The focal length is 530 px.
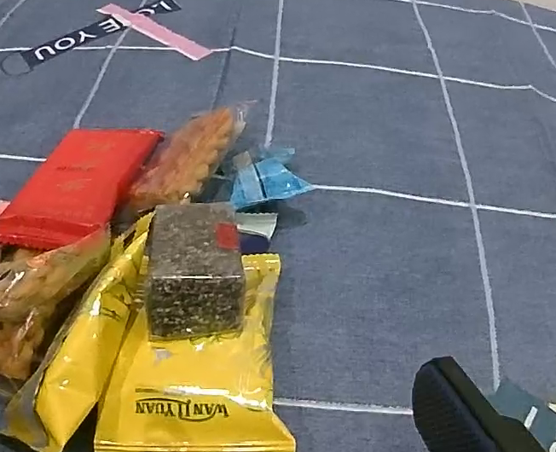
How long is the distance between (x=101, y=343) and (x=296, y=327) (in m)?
0.097

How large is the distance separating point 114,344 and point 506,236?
0.718 feet

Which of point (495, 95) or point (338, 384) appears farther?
point (495, 95)

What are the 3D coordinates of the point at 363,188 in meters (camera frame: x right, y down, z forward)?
(0.049, -0.021, 0.297)

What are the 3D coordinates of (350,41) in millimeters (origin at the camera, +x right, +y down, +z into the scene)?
(61, -144, 396)

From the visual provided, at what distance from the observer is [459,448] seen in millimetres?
87

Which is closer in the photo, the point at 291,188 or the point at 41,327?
the point at 41,327

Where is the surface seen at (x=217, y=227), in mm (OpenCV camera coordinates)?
(-24, 1, 210)

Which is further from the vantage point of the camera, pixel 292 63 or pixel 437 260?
pixel 292 63

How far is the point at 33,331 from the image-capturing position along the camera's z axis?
205 mm

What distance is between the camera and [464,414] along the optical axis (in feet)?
0.284

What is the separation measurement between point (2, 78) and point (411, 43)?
0.325 meters

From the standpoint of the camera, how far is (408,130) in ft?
1.090

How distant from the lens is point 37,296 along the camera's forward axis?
19.8cm

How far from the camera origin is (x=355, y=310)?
0.813 ft

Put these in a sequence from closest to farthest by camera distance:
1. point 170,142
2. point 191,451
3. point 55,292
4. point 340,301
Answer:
point 191,451 < point 55,292 < point 340,301 < point 170,142

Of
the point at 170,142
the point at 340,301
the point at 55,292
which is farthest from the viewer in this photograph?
the point at 170,142

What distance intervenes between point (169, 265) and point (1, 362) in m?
0.090

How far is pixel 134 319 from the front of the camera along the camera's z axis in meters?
0.192

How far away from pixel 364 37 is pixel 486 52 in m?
0.108

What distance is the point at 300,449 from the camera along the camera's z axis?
0.203 m

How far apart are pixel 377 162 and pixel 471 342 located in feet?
0.406

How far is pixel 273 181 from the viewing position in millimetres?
263
